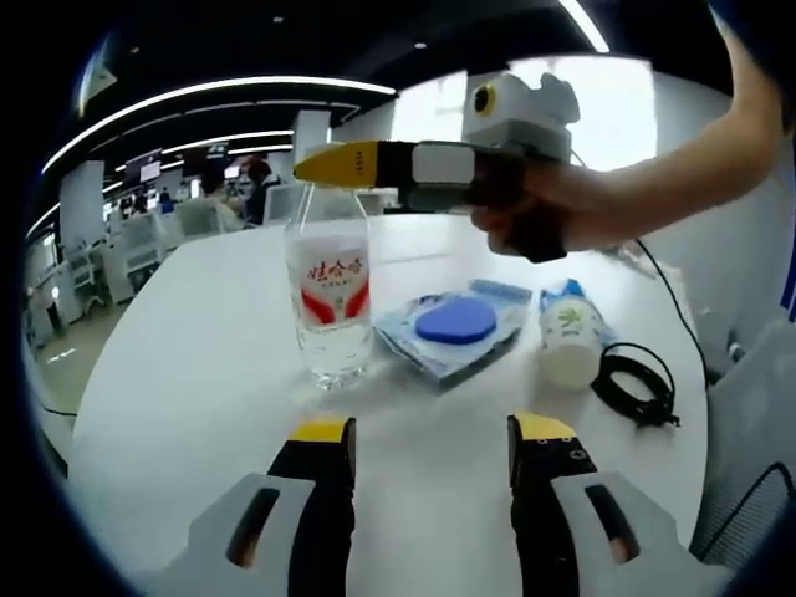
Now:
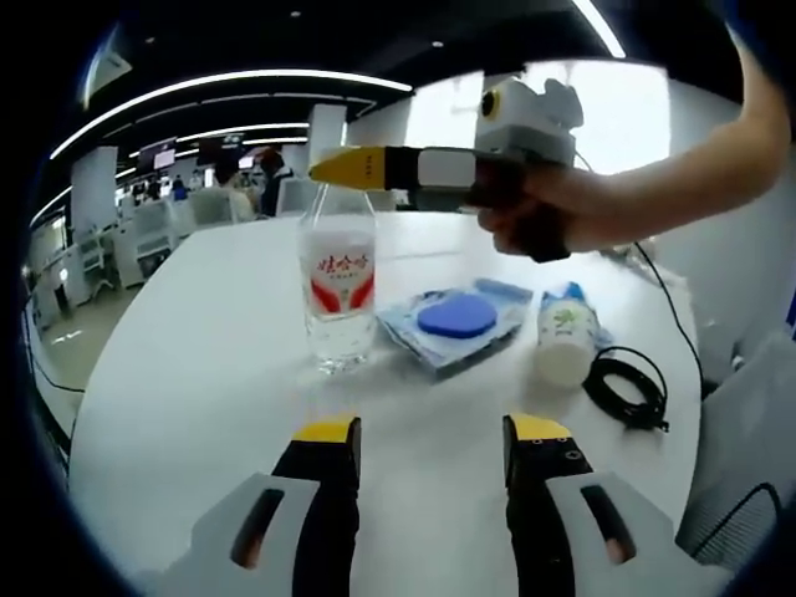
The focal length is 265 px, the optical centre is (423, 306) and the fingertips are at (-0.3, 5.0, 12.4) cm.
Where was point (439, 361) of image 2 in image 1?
[442, 370]
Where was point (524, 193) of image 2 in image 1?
[523, 190]
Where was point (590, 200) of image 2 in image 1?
[588, 197]
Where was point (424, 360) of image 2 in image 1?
[426, 370]
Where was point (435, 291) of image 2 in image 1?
[432, 295]
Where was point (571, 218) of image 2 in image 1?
[569, 215]
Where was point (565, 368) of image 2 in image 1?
[573, 370]
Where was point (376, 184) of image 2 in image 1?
[367, 182]
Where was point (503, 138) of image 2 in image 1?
[501, 133]
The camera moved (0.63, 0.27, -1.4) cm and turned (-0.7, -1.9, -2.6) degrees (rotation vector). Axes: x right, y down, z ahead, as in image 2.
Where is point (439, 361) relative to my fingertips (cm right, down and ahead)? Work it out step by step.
Match in image 1: (442, 370)
Lens distortion: small
With the camera's turn undone = (442, 370) rotated by (0.7, 1.9, 2.6) degrees = (448, 368)
Disparity in x = 448 - 439 = 9 px, too small to triangulate
Estimated depth: about 22.3 cm
Right of the camera = (x - centre x) * depth / focal length = (439 - 423) * 22.3 / 265 = 1.3 cm
Down from the camera = (y - centre y) * depth / focal length = (361 - 306) * 22.3 / 265 = 4.6 cm
Offset = (right, down, depth) - fingertips = (1.3, 4.6, 22.3) - (-0.3, 5.0, 12.4) = (1.6, -0.4, 9.9) cm
Would the fingertips close on that exact spot? no
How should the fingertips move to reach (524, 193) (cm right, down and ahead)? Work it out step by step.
Match in image 1: (523, 190)
Lens distortion: too large to triangulate
Estimated depth: about 15.8 cm
Right of the camera: about 6.8 cm
Down from the camera: about -7.7 cm
Offset = (right, down, depth) - fingertips = (6.8, -7.7, 15.8) - (-0.3, 5.0, 12.4) = (7.1, -12.7, 3.4) cm
Would the fingertips close on that exact spot? no
